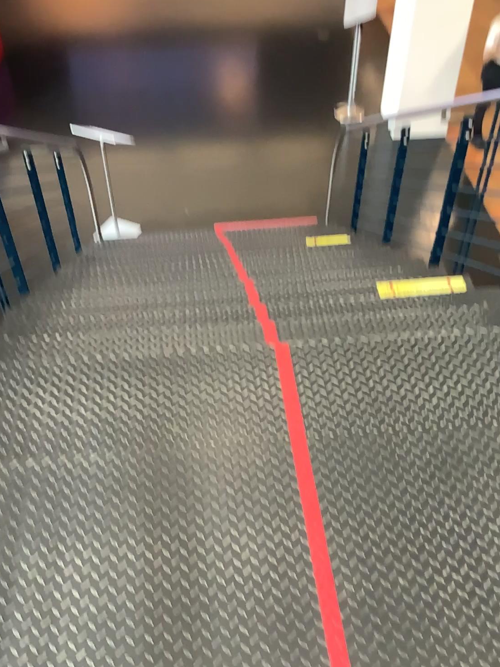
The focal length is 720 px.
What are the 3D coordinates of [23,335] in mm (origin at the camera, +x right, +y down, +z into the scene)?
(-860, 9, 2721)

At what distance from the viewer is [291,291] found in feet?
10.8

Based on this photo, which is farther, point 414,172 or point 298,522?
point 414,172

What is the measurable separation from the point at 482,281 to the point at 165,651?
7.94 ft

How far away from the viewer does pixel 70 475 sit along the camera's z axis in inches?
78.9

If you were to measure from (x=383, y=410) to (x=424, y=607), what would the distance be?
609 mm

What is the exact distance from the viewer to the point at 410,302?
9.50 ft

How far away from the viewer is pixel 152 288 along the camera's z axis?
11.9 ft

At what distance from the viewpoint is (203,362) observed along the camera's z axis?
2.38 metres

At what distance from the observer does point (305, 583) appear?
1.78 meters

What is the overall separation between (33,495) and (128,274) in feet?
7.26

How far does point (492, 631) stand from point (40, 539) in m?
1.14

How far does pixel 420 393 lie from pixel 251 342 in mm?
610

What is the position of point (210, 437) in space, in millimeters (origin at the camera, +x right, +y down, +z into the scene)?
(-116, 304, 2093)

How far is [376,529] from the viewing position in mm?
1884

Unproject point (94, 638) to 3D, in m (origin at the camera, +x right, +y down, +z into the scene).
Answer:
(-0.37, 0.72, 1.67)

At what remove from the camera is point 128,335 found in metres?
2.69

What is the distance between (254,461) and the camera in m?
2.03

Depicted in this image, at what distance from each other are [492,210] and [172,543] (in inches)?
84.2
